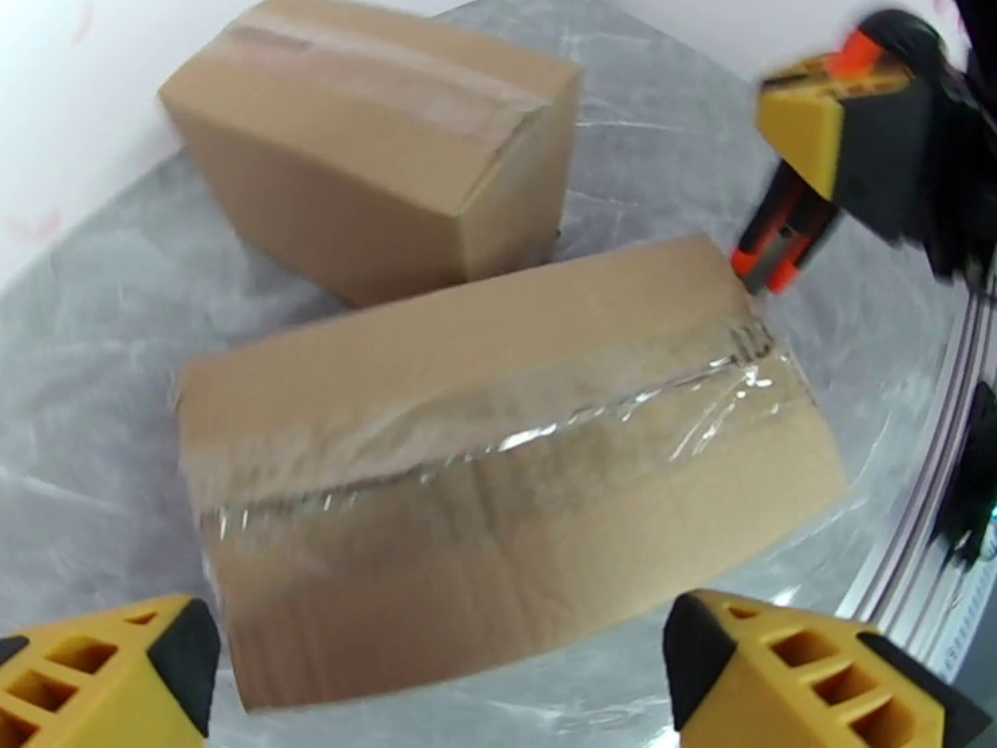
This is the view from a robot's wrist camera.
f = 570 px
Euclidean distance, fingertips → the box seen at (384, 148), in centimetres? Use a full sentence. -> The gap from the gripper tips to the box seen at (384, 148) is around 21.7cm.
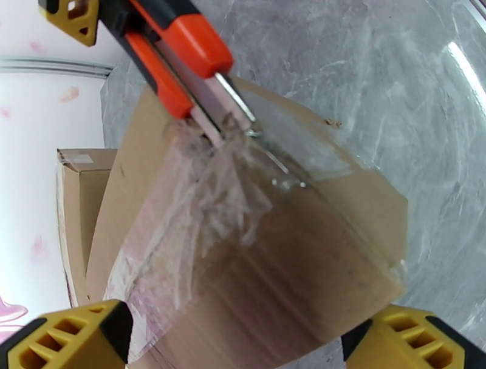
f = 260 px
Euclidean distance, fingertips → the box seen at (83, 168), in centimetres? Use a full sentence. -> The gap from the gripper tips to the box seen at (83, 168) is around 23.5cm.
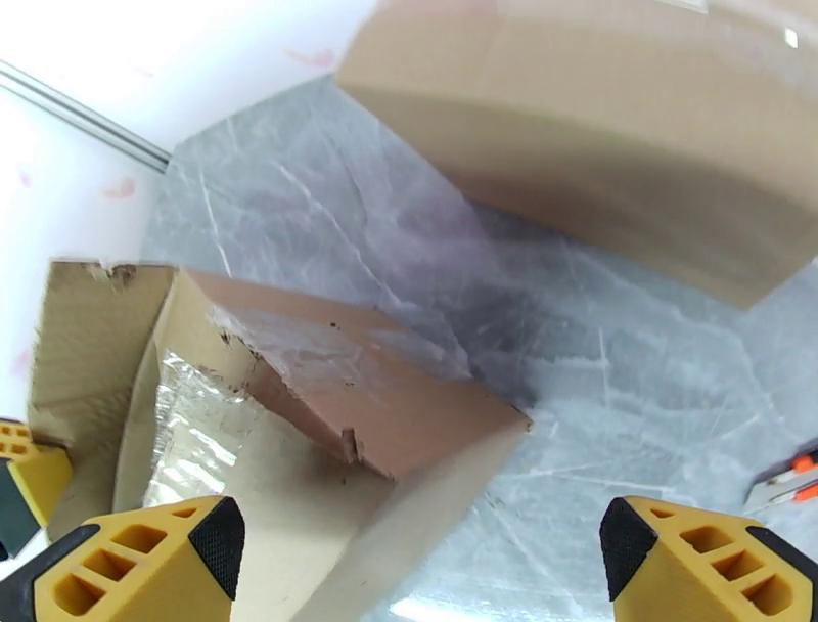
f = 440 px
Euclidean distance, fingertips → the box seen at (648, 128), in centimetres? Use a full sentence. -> The gap from the gripper tips to the box seen at (648, 128) is around 13.2cm.
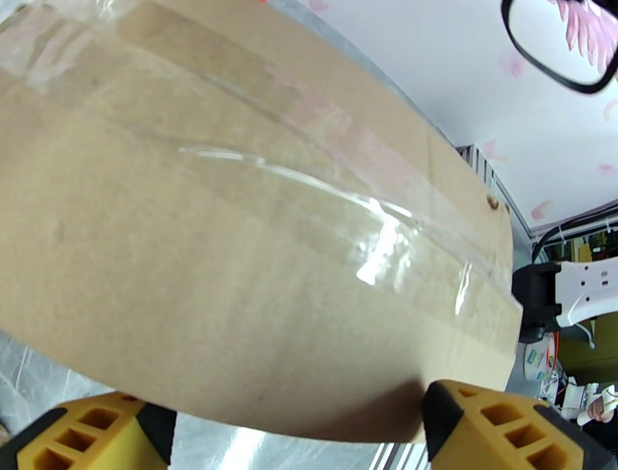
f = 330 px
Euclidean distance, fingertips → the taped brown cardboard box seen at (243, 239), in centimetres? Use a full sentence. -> The gap from the gripper tips to the taped brown cardboard box is around 5.4cm.
